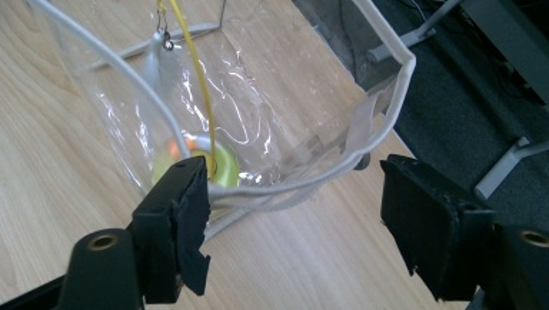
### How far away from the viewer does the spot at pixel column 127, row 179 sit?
about 0.332 metres

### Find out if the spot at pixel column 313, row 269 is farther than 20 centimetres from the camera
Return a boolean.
true

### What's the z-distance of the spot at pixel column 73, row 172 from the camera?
about 0.317 metres

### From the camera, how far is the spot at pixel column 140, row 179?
about 0.336 metres

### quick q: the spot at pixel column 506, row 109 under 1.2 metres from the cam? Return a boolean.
false

